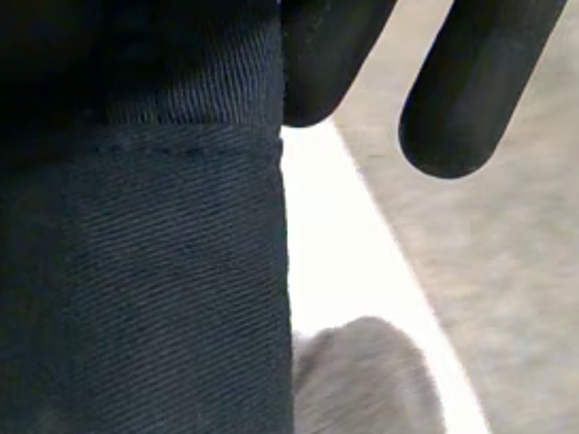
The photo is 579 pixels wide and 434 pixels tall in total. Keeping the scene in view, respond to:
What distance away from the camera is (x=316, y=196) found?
1.860 feet

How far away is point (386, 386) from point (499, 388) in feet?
1.18

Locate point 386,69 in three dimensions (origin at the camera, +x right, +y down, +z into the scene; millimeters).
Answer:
(72, -112, 640)

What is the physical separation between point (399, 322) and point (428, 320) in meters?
0.07

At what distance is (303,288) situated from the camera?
1.595ft

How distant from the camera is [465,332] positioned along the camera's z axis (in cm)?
69.4

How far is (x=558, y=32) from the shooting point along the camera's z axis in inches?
23.62

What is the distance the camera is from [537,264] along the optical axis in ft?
2.16

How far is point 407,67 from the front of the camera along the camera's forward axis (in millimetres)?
635

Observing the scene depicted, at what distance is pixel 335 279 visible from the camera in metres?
0.54

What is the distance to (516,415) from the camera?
704mm

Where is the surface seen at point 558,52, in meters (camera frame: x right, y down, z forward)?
(0.187, -0.116, 0.604)

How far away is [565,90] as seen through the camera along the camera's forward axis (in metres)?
0.61

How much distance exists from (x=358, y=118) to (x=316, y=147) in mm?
65

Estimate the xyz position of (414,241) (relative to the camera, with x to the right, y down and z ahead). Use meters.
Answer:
(0.096, 0.018, 0.680)
